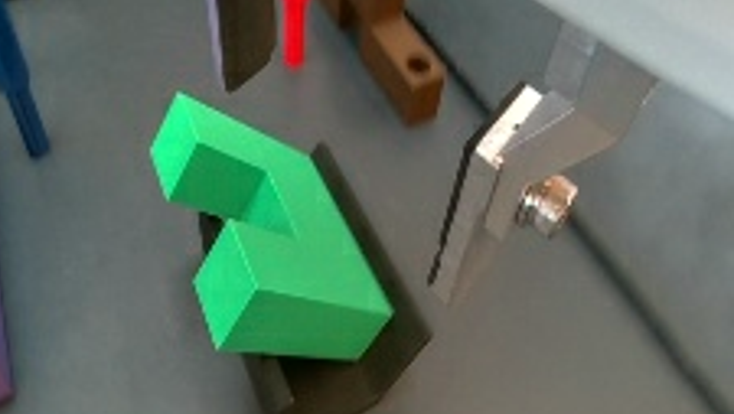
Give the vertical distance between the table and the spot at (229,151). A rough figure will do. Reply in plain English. It's 8 cm up.
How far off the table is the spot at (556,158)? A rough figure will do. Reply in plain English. It's 19 cm up.
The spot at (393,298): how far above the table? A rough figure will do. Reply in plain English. Its height is 3 cm.
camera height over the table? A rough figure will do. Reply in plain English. It's 26 cm up.
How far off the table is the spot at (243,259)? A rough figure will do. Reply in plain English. It's 9 cm up.
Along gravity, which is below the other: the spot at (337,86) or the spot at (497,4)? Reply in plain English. The spot at (337,86) is lower.
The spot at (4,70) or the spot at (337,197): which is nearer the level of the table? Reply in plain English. The spot at (337,197) is lower.
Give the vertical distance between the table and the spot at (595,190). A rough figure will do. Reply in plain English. It's 2 cm up.
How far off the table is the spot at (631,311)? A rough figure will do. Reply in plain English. It's 0 cm up.
